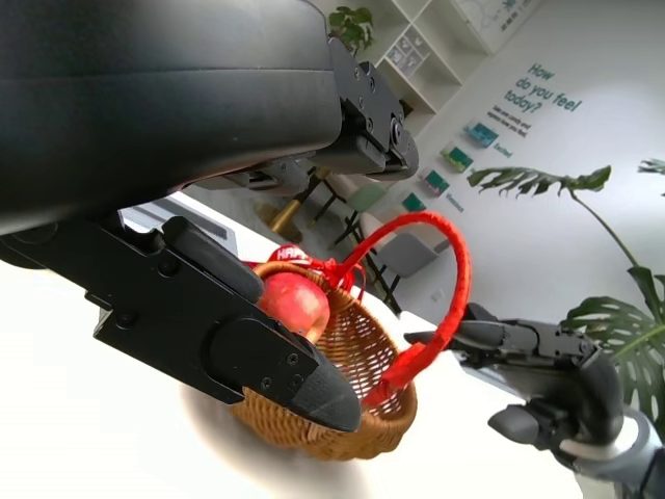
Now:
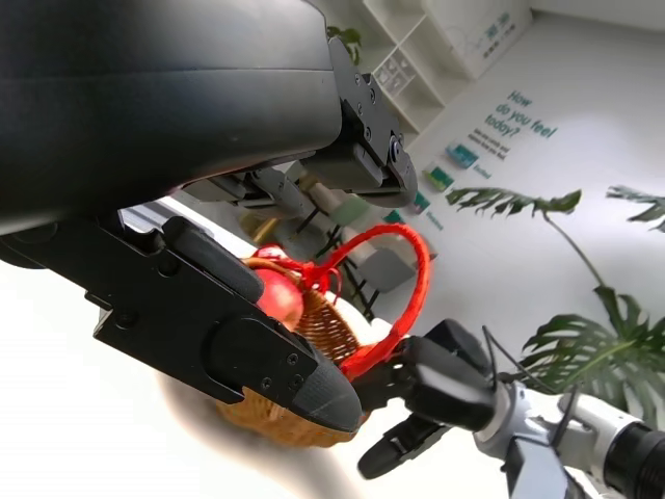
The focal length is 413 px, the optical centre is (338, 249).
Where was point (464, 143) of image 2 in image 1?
[483, 122]
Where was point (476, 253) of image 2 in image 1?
[498, 234]
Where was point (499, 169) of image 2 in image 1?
[520, 147]
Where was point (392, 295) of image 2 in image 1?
[413, 280]
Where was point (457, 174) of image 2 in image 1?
[477, 153]
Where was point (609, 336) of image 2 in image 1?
[645, 318]
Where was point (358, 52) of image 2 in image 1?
[371, 32]
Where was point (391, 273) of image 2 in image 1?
[412, 258]
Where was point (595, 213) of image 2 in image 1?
[625, 189]
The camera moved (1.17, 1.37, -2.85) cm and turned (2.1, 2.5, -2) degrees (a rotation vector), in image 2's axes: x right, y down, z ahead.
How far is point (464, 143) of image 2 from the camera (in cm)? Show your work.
Same point in image 1: (483, 122)
Lens distortion: small
With the camera's turn undone = (483, 122) rotated by (-2.1, -2.5, 2) degrees = (466, 145)
Parallax in x = 466 - 464 = 2 px, too small to triangulate
Depth ~ 359.7 cm
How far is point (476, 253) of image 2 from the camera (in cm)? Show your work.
Same point in image 1: (498, 234)
Lens distortion: small
With the camera's turn undone = (498, 234) rotated by (-2.1, -2.5, 2) degrees = (478, 254)
Parallax in x = 478 - 476 = 2 px, too small to triangulate
Depth ~ 307.3 cm
